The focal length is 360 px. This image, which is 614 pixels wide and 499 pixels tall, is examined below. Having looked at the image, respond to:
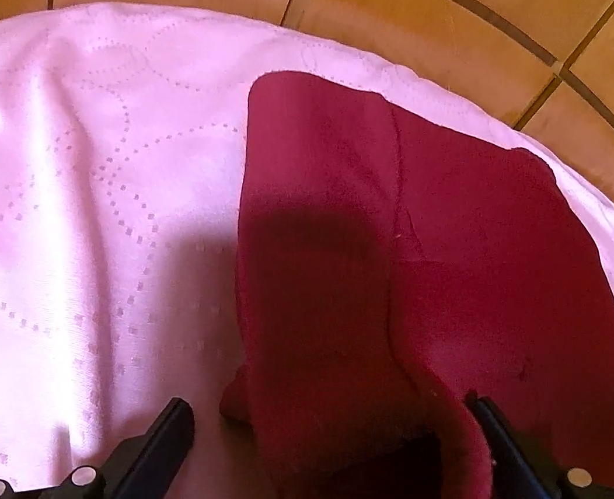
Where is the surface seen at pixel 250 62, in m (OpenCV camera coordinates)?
(-0.051, -0.166, 0.281)

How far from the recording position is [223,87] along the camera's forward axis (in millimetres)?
243

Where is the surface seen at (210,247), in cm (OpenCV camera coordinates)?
(-4.2, -0.2, 15.3)

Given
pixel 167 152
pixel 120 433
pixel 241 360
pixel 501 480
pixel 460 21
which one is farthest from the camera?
pixel 460 21

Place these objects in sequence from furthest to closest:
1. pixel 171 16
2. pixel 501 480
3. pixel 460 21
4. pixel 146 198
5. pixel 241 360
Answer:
pixel 460 21 → pixel 171 16 → pixel 146 198 → pixel 241 360 → pixel 501 480

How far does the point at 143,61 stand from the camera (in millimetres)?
240

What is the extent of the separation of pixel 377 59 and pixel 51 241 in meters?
0.395

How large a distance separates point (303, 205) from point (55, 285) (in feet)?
0.325

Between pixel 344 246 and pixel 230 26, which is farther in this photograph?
pixel 230 26

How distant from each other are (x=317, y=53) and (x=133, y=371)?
0.342 meters

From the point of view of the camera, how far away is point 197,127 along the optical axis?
0.204 metres

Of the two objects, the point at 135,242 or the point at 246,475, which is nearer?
the point at 246,475

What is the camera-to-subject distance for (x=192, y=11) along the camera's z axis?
1.082 ft

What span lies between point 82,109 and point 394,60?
0.415m

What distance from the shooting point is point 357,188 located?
0.130 metres

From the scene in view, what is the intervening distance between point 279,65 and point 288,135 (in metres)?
0.203

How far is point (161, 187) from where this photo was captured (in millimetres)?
166

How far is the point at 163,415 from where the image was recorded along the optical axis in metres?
0.089

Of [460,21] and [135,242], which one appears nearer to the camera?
[135,242]

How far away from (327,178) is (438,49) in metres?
0.438

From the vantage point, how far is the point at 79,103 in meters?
0.187

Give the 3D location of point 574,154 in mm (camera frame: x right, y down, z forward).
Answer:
(484, -198, 510)

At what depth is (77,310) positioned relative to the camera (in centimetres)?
11.0
